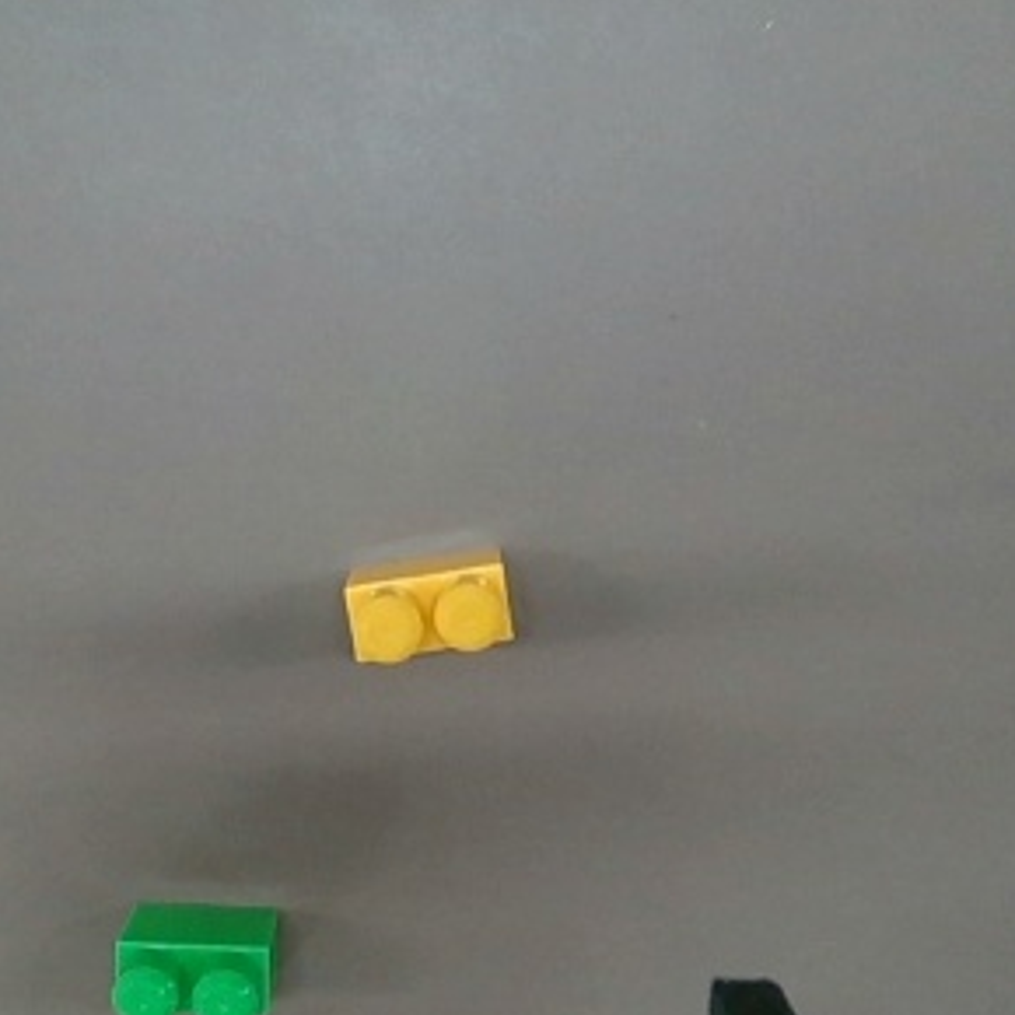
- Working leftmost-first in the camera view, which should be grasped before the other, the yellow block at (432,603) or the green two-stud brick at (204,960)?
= the green two-stud brick
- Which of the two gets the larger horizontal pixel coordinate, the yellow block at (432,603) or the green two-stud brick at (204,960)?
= the yellow block
